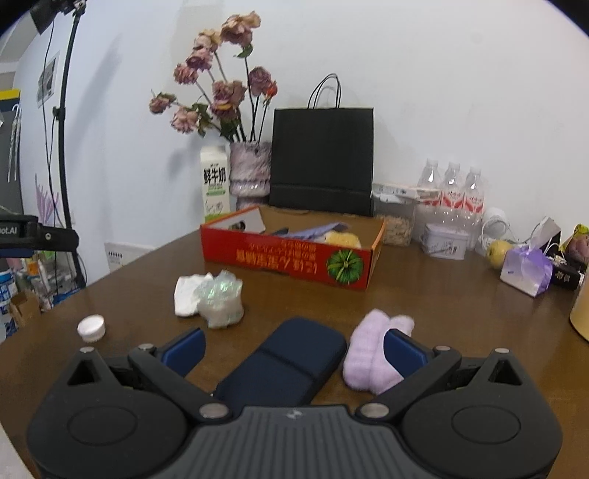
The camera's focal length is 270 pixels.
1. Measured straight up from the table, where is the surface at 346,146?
230mm.
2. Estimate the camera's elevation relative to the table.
202mm.
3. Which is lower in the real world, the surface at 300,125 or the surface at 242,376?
The surface at 242,376.
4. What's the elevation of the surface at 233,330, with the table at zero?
0mm.
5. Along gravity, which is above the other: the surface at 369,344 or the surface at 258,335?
The surface at 369,344.
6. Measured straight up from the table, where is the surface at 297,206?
77mm.
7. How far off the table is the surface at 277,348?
36mm.
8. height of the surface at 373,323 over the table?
46mm.
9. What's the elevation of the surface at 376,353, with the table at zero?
40mm.
